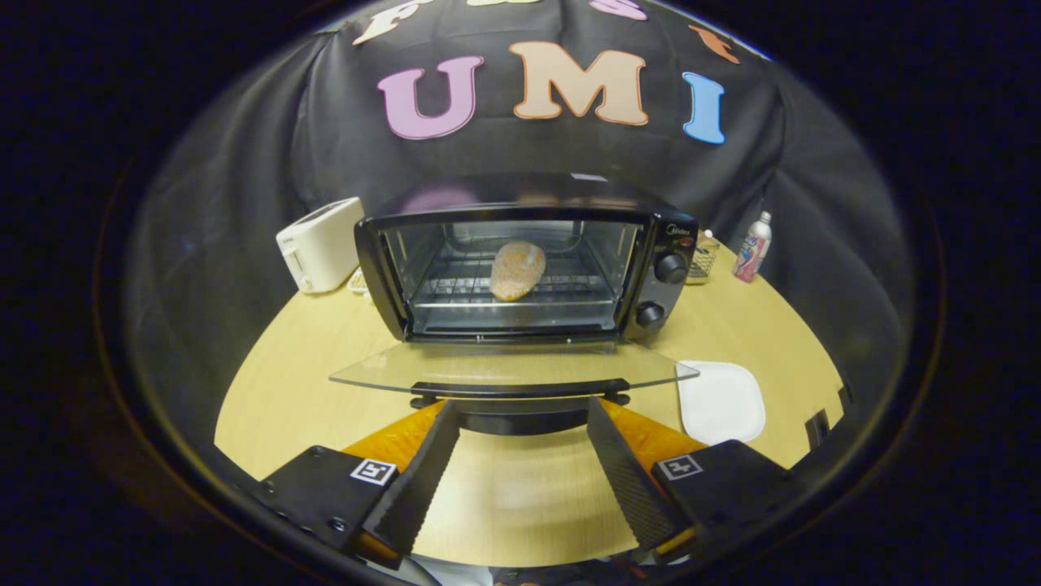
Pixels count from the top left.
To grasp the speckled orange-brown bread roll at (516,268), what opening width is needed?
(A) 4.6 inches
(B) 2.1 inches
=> B
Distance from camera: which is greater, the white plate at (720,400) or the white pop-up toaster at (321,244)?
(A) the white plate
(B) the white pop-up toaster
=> B
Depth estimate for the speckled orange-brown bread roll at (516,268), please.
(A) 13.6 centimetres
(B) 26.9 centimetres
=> B
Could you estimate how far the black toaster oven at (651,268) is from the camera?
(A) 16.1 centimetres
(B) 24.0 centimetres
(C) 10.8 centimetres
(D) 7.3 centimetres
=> B
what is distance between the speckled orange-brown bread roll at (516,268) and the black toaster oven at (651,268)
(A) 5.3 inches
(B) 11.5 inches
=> A
